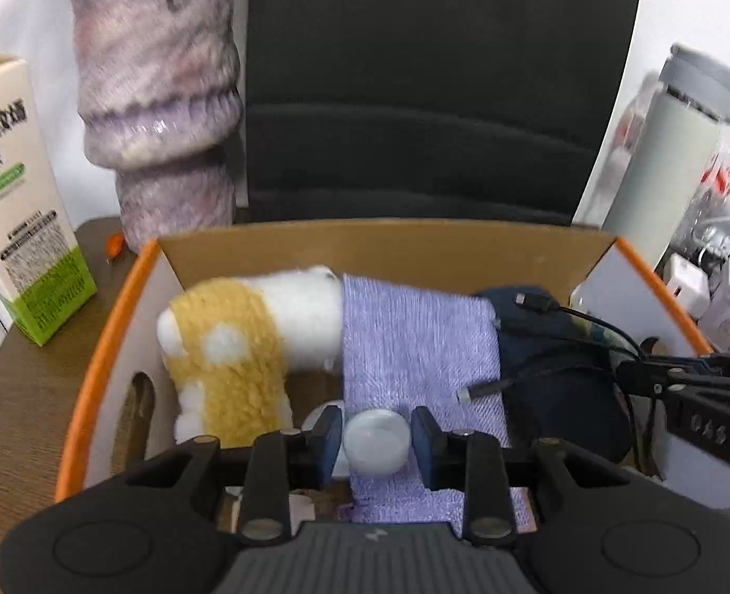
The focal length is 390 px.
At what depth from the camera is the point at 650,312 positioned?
0.715 ft

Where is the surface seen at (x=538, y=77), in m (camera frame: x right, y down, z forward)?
(0.115, -0.149, 0.214)

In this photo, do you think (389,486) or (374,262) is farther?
(374,262)

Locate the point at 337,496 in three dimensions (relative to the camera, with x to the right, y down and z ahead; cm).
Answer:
(-1.4, 9.6, 17.1)

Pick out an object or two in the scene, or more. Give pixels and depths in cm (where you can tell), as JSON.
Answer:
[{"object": "black cable", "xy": [567, 369]}, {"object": "cardboard box", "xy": [382, 242], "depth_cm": 23.9}, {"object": "small white jar", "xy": [376, 447], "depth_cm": 15.1}]

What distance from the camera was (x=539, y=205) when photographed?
27.9cm

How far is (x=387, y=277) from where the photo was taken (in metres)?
0.255

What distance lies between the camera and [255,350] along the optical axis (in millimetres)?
173

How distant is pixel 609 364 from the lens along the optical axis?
0.205 m

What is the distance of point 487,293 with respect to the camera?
25.8cm

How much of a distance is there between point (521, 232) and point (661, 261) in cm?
28.5

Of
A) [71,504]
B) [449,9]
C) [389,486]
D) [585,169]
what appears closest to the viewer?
[71,504]

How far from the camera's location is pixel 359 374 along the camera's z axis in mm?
188

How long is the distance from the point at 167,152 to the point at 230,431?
0.635 ft

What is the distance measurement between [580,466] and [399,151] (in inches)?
9.09

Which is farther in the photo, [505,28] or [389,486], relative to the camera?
[505,28]

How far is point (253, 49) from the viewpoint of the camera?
20.3 centimetres

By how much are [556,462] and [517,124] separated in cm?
23.5
